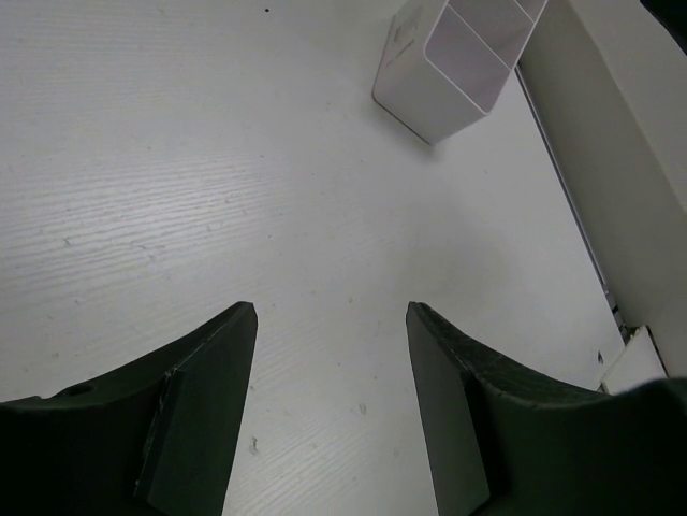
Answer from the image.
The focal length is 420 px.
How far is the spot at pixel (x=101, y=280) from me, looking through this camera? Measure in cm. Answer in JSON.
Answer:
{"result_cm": 23.8}
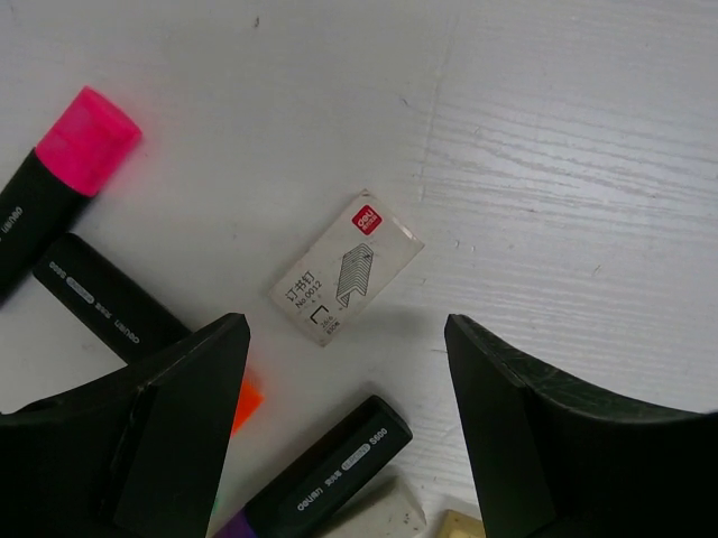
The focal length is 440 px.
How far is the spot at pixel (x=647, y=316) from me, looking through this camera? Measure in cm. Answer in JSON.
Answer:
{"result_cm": 17.0}
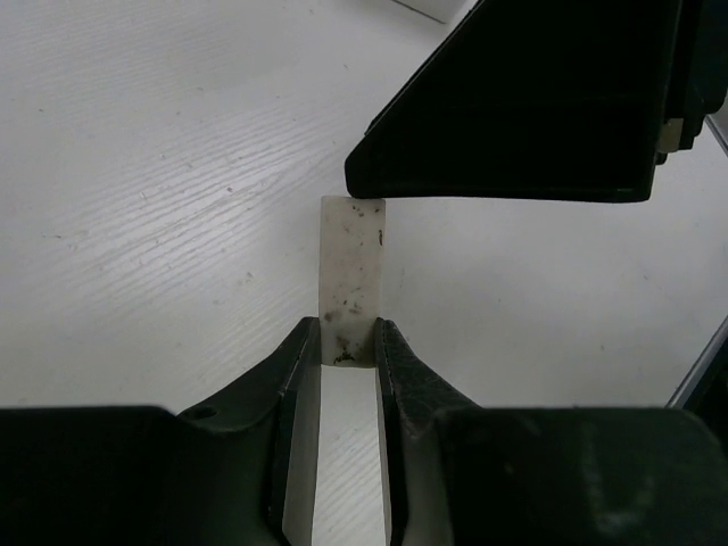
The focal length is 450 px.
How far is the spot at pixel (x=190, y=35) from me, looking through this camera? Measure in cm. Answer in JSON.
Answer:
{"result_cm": 26.4}
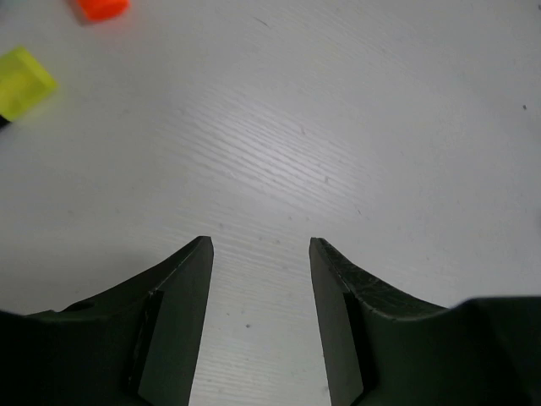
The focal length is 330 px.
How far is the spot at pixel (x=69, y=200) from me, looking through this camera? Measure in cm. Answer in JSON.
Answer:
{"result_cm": 19.0}
